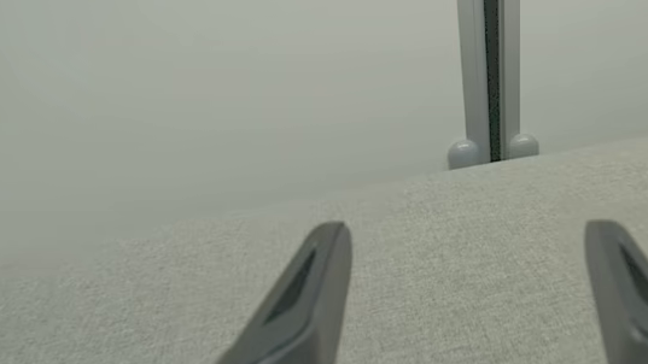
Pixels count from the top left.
Depth estimate for the surface at (51, 199), please.
Answer:
roughly 73.8 cm
Is the surface at (632, 134) in front of the surface at (515, 317), as seen from the camera?
Answer:
no
Depth order question: does the surface at (91, 113) come after the surface at (433, 305) going away from the camera?
Answer:
yes
What depth does the camera see the surface at (369, 25) at?
Answer:
roughly 65.8 cm
Using depth, how far is the surface at (632, 134) from the surface at (433, 305)?
Answer:
roughly 58.8 cm
